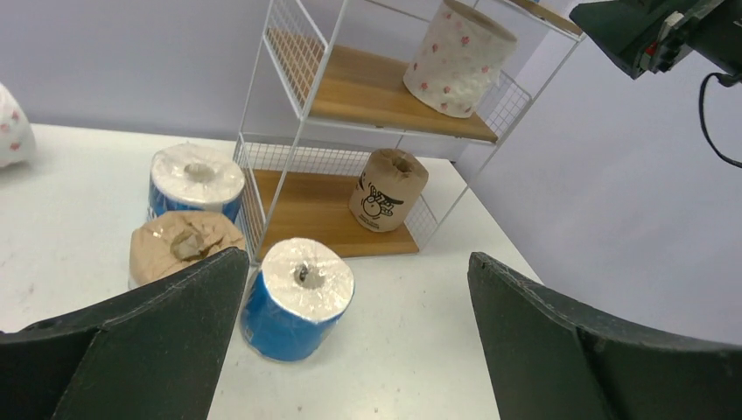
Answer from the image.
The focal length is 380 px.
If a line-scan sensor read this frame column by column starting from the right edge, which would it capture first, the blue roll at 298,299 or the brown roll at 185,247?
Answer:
The blue roll.
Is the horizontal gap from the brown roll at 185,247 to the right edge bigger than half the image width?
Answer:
Yes.
